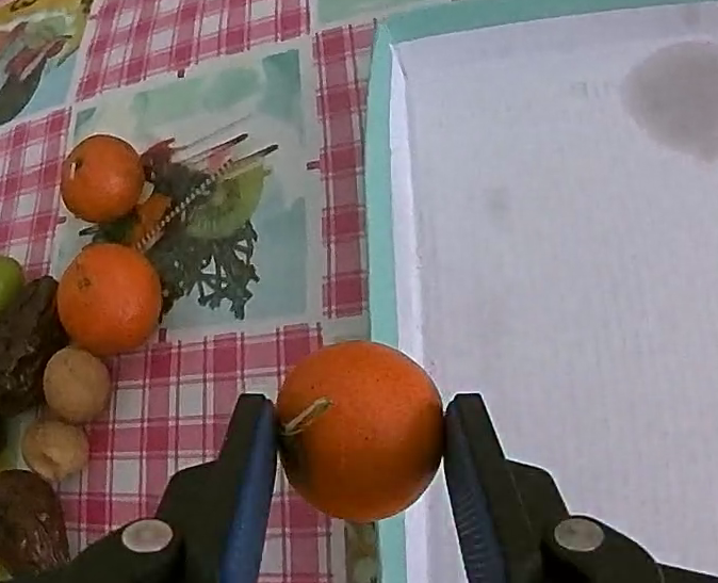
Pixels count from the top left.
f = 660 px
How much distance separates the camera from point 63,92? 0.293 m
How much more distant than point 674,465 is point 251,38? 0.100 m
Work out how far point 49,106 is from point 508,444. 0.265 m
